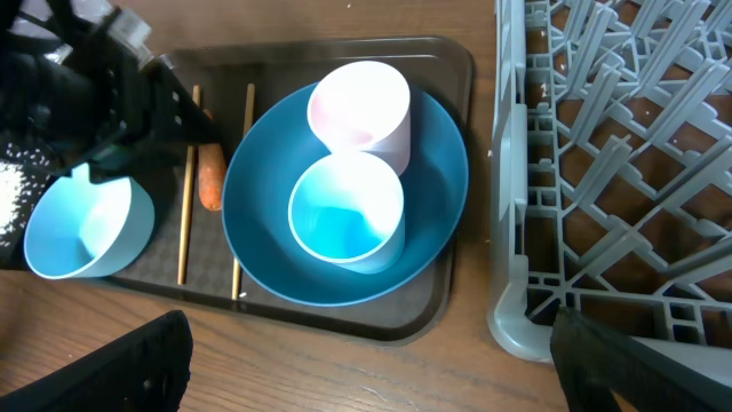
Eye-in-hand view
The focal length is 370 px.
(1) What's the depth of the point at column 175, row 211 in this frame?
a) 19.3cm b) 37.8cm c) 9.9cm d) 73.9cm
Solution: b
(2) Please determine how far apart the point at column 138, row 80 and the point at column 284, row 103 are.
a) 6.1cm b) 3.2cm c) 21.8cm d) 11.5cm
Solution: d
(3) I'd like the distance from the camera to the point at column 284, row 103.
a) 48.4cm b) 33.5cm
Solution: b
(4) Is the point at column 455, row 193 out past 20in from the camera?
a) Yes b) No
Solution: b
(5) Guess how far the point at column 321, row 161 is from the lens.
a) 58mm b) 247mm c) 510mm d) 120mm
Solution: b
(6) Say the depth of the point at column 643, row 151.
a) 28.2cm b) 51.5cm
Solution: a
